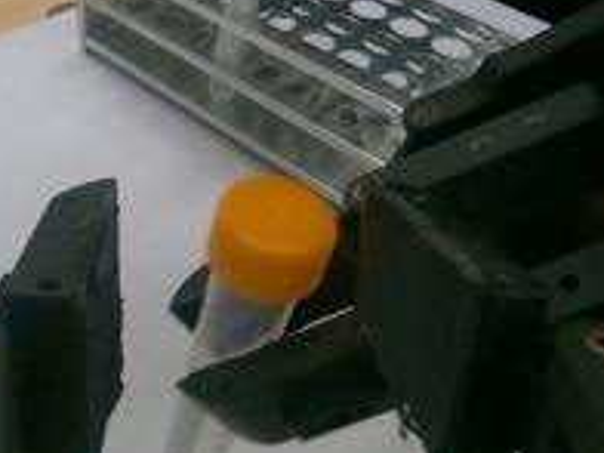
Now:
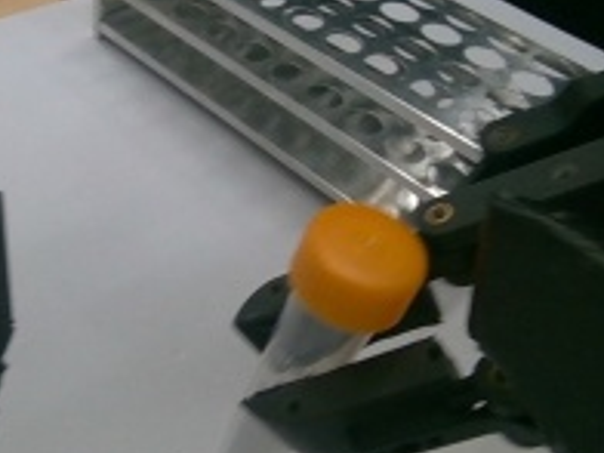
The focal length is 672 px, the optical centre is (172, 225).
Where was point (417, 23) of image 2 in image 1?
[385, 18]
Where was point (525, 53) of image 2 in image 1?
[490, 41]
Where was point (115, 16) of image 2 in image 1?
[99, 30]
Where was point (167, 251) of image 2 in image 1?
[161, 249]
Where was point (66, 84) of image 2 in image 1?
[56, 98]
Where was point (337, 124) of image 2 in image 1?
[314, 119]
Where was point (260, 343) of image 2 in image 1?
moved
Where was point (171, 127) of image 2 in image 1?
[158, 133]
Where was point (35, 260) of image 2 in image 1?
hidden
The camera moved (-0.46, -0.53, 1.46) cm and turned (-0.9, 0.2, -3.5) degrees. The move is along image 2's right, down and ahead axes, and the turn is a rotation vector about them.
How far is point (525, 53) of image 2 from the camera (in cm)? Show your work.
Match in image 1: (490, 41)
Lens distortion: small
Corrected for the turn = (490, 41) rotated by (0.9, -0.2, 3.5) degrees = (499, 50)
Parallax in x = 499 - 525 = -26 px
Pixels from centre = 499 - 172 = 327 px
Depth = (focal length * move right - pixels from centre * move ahead) / parallax = (672 * (-0.46) - 327 * 1.46) / (-26) = (-309.12 - 477.42) / (-26) = -786.54 / (-26) = 30.3 cm
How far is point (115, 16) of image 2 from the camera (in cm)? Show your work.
Match in image 1: (99, 30)
Lens distortion: small
Corrected for the turn = (99, 30) rotated by (0.9, -0.2, 3.5) degrees = (109, 14)
Parallax in x = 109 - 115 = -6 px, too small to triangulate
Depth by eye ~ 39.5 cm
